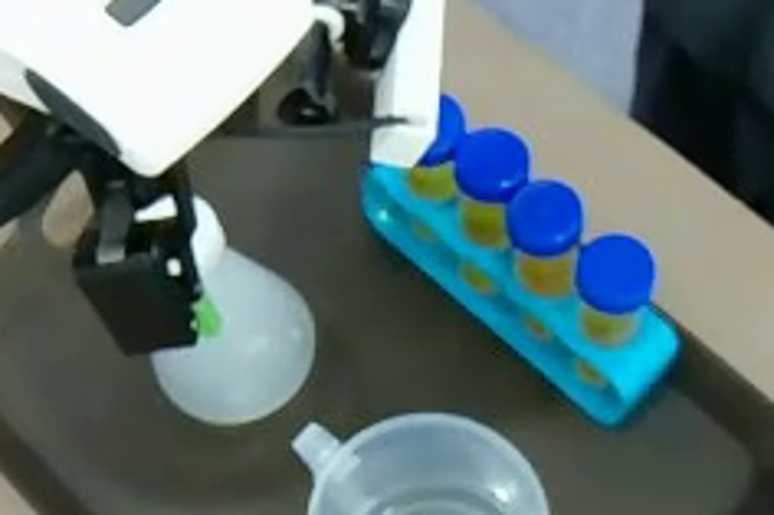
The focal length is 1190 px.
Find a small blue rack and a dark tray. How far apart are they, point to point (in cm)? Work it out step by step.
Small blue rack: pixel (421, 227), depth ≈ 58.6 cm
Dark tray: pixel (182, 513), depth ≈ 58.4 cm
Gap in the image plane ≈ 18.6 cm
Depth gap = 58.6 − 58.4 = 0.2 cm
Total distance = √(gap in the image plane² + depth gap²) = √(18.6² + 0.2²) = 18.6 cm
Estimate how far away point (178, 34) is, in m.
0.290
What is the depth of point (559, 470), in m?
0.585
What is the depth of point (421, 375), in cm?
60.3
